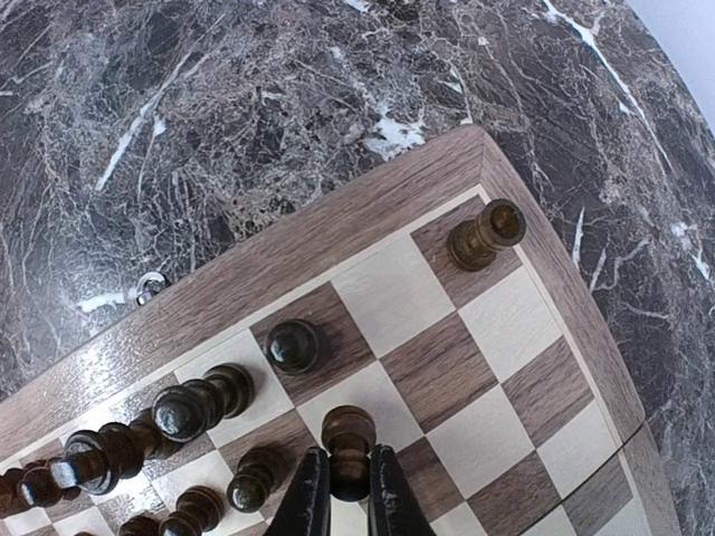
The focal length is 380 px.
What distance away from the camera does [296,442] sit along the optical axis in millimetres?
114

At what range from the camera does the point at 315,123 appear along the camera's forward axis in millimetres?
161

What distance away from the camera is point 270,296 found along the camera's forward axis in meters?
0.122

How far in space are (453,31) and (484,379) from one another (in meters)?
0.175

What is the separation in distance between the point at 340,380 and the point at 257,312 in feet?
0.113

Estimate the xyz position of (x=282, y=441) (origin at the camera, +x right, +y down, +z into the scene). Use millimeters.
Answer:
(-21, 56, 114)

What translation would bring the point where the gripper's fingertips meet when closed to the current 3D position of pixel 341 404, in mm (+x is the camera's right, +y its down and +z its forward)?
(-2, -9, 23)

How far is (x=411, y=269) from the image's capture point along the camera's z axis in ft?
0.411

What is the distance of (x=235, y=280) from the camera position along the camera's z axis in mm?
123

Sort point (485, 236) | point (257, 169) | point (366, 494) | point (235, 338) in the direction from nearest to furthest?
point (366, 494), point (485, 236), point (235, 338), point (257, 169)

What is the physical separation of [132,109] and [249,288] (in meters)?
0.121

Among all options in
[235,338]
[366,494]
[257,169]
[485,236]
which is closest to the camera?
[366,494]

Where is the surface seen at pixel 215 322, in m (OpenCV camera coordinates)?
(-0.043, 0.017, 0.120)

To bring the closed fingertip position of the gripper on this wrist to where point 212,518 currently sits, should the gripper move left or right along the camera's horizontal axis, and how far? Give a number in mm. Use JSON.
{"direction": "left", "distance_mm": 43}

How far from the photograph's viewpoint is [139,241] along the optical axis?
0.487ft

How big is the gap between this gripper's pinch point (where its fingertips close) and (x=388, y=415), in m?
0.026

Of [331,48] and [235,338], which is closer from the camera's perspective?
[235,338]

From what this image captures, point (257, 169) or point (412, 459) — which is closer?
point (412, 459)

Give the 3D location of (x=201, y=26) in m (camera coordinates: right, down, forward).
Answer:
(-0.080, -0.133, 0.171)

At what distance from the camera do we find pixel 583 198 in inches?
6.31

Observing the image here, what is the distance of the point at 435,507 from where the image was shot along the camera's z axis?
11.0cm

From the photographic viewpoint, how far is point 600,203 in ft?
0.526

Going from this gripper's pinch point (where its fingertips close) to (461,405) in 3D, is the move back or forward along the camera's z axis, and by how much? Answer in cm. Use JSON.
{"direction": "forward", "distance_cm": 2.4}

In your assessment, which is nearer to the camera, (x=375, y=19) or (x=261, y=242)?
(x=261, y=242)

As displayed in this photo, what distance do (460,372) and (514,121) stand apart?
12.4 cm

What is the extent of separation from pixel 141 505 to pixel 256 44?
0.211 metres

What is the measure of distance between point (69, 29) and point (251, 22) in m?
0.134
